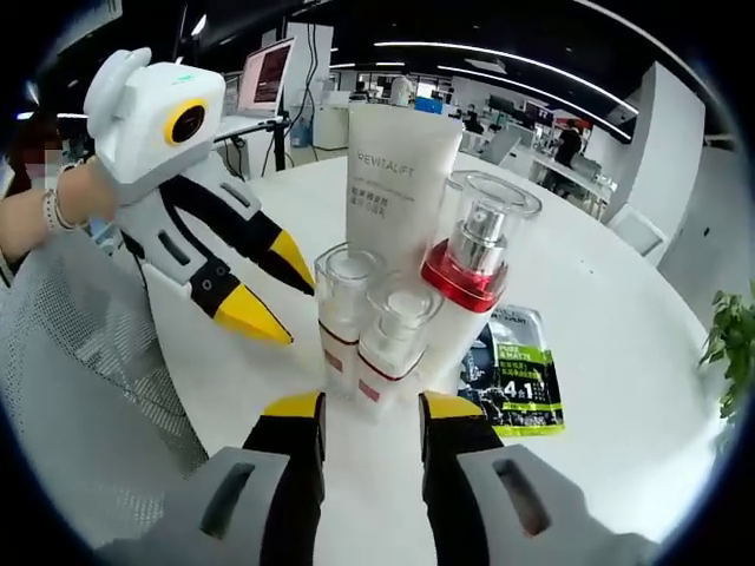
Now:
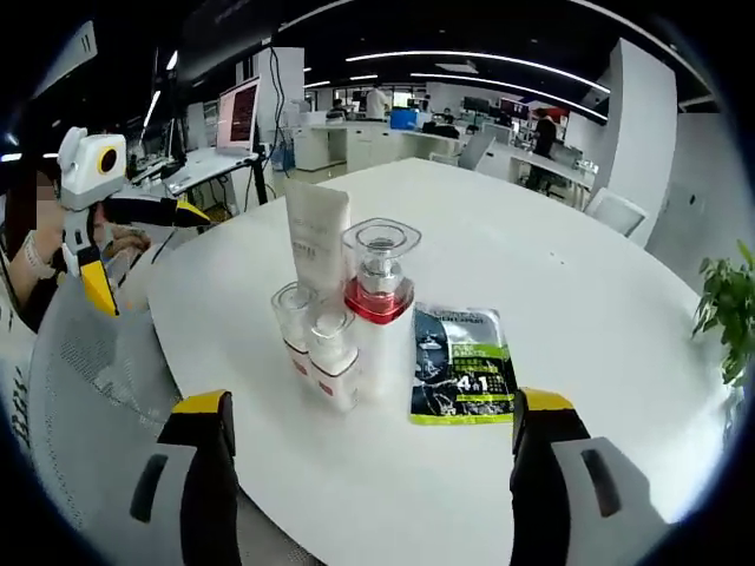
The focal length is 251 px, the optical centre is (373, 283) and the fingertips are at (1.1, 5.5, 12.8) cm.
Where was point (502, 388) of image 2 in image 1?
[545, 397]
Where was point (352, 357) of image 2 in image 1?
[417, 355]
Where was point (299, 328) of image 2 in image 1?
[350, 308]
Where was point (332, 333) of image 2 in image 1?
[412, 319]
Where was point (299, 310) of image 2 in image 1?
[355, 282]
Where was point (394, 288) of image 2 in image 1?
[494, 266]
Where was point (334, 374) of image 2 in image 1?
[396, 377]
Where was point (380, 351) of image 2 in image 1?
[452, 347]
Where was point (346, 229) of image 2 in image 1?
[448, 172]
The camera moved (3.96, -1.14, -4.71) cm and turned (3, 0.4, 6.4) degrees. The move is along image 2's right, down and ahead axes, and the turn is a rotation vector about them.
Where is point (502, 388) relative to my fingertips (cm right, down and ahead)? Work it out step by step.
Match in image 1: (545, 397)
Lens distortion: too large to triangulate
Depth ≈ 22.4 cm
Right of the camera ≈ 13.7 cm
Down from the camera ≈ 11.1 cm
From the fingertips = (right, down, depth) - fingertips = (13.7, 11.1, 22.4) - (1.1, 5.5, 12.8) = (12.6, 5.6, 9.6) cm
Would the fingertips close on that exact spot? no
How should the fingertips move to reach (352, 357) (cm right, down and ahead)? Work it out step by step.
Match in image 1: (417, 355)
Lens distortion: small
With the camera's turn undone = (417, 355) rotated by (-3, -0.4, -6.4) degrees = (424, 364)
Shift in x = 424 - 352 = 72 px
Pixels from centre = 424 - 373 = 51 px
Depth = (focal length * move right - pixels from centre * move ahead) / shift = (251 * 3.96 - 51 * (-4.71)) / 72 = (993.96 - (-240.21)) / 72 = 1234.17 / 72 = 17.1 cm
Right of the camera ≈ -1.5 cm
Down from the camera ≈ 5.2 cm
From the fingertips = (right, down, depth) - fingertips = (-1.5, 5.2, 17.1) - (1.1, 5.5, 12.8) = (-2.6, -0.3, 4.3) cm
Would the fingertips close on that exact spot? no
